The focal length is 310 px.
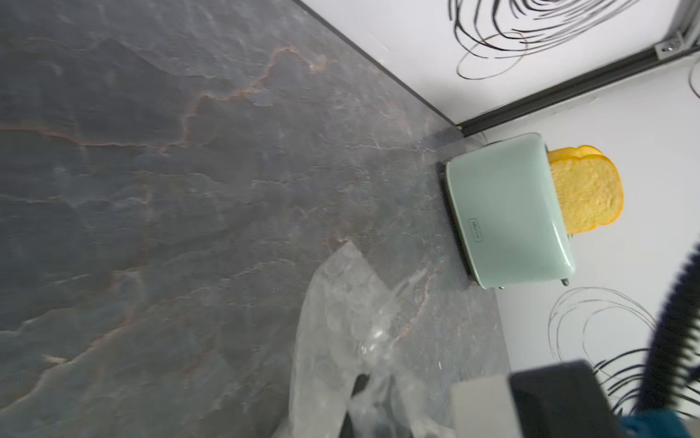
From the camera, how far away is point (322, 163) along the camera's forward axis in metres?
0.287

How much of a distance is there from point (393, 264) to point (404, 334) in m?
0.073

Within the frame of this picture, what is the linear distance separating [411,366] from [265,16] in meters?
0.359

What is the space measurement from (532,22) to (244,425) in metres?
0.547

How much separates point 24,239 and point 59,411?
65 mm

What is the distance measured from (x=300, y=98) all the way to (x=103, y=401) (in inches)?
9.05

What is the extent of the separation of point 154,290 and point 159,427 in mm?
61

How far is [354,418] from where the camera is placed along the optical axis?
2.91 inches

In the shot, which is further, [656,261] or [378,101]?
[656,261]

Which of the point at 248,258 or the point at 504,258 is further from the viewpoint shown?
the point at 504,258

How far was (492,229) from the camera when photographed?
1.562ft

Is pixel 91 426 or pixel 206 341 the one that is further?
pixel 206 341

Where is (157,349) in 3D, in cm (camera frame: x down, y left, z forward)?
(6.0, 9.5, 16.3)

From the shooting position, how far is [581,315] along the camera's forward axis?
0.578 m

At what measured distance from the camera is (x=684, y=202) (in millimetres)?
494

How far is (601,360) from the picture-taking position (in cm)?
55.8

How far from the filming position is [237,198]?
0.692ft

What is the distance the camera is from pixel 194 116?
19.7cm

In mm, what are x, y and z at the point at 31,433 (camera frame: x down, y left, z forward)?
(75, 118, 127)

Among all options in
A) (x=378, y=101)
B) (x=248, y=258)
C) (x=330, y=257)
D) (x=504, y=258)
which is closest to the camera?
(x=248, y=258)

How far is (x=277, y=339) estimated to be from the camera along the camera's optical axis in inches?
8.61

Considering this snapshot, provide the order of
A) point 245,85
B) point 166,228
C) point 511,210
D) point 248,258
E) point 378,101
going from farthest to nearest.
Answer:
point 511,210 → point 378,101 → point 245,85 → point 248,258 → point 166,228

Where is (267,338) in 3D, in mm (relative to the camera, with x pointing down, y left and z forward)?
(73, 54, 212)
